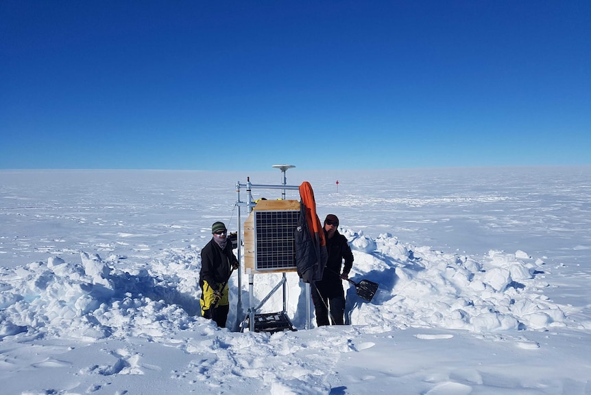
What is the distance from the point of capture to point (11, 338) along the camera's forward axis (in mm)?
3238

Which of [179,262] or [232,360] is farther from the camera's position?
[179,262]

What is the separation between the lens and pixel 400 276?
18.0 ft

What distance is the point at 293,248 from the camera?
4344 millimetres

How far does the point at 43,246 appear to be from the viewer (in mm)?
9305

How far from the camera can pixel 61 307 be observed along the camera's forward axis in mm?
3920

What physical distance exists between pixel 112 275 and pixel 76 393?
121 inches

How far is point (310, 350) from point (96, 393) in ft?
5.53

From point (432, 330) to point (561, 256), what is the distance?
5.61m

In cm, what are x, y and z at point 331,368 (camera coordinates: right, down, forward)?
(29, 136, 273)

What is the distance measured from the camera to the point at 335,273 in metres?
4.98

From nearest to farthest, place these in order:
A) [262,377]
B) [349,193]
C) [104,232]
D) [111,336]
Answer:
1. [262,377]
2. [111,336]
3. [104,232]
4. [349,193]

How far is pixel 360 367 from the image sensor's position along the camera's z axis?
8.98 feet

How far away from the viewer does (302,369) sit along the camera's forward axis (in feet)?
8.93

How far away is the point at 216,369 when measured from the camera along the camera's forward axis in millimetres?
2760

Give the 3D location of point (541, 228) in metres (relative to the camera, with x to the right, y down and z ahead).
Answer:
(7.83, 0.98, 10.89)

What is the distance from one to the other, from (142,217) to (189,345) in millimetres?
13793

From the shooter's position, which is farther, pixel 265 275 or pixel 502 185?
pixel 502 185

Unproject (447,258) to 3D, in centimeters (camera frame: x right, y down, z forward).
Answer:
(318, 128, 718)

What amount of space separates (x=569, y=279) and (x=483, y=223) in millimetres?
7186

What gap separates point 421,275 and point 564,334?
8.00ft

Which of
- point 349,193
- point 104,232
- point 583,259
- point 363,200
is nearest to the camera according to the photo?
point 583,259

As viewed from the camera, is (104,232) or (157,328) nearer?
(157,328)
